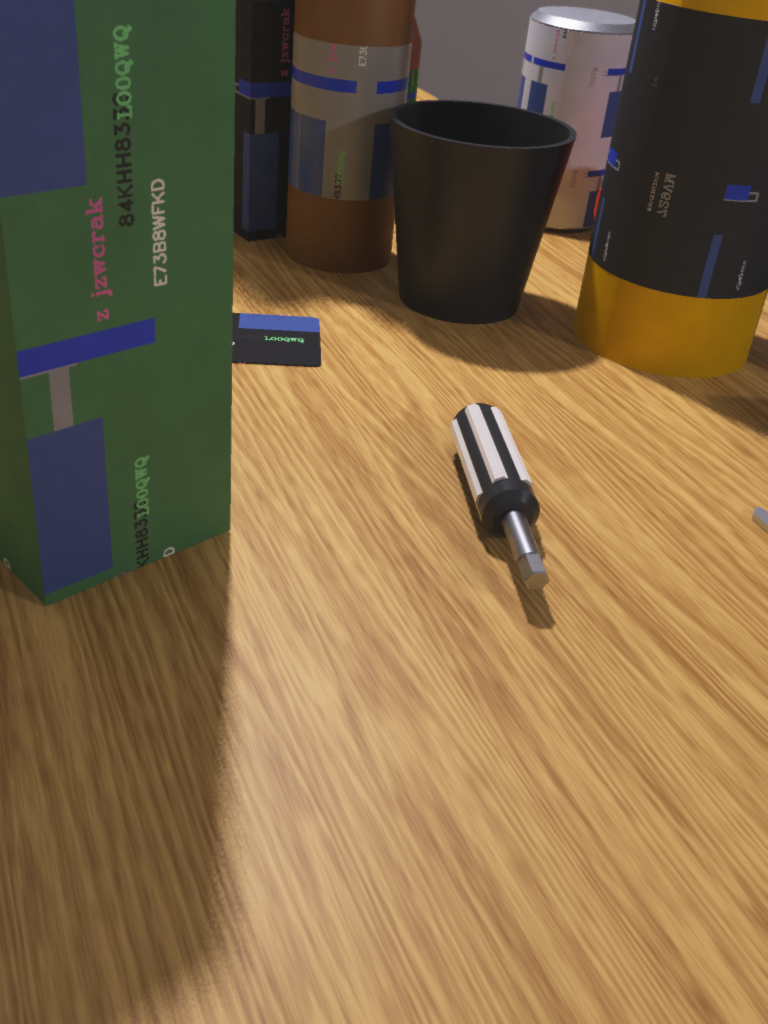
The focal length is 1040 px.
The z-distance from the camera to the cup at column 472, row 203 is 48.0 cm.
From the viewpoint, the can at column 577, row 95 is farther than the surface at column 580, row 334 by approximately 8.9 cm.
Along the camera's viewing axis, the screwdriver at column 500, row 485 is 35.8 cm out.
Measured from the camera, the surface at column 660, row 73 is 43.6 cm away.
